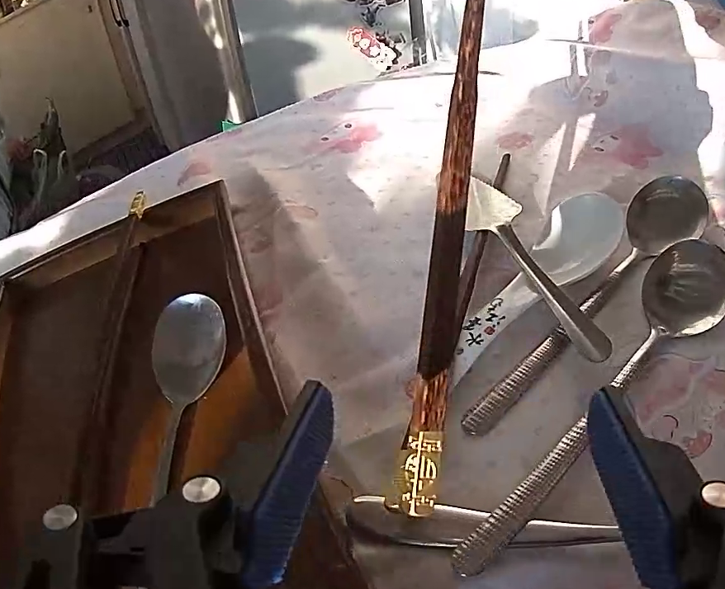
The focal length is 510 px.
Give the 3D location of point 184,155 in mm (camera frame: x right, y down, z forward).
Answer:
(-150, -110, 389)

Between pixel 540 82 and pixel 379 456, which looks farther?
pixel 540 82

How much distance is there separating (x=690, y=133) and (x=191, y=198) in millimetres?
336

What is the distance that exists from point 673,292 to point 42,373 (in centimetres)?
32.1

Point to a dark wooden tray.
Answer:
[6, 374]

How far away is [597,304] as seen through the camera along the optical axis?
0.21 m

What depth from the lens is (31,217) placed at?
136.2 centimetres

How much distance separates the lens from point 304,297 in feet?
0.83

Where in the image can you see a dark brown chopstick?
[457,177]

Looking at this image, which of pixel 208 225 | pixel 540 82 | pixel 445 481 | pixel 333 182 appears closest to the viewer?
pixel 445 481

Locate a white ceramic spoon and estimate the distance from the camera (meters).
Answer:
(568, 235), 0.231 meters

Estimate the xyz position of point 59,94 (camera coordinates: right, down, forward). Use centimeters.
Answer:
(-120.9, -72.5, 160.0)

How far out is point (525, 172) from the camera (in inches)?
11.84

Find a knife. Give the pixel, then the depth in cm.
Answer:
(526,261), 22.8 cm

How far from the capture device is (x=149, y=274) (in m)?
0.27

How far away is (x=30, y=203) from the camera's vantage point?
1389mm

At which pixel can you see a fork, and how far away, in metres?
[570, 532], 0.149 metres

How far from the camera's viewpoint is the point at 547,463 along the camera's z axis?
0.17 m

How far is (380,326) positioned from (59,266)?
213 mm

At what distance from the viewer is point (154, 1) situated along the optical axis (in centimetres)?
95.0

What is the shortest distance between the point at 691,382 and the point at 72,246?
1.127 feet

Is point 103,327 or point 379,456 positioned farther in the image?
point 103,327
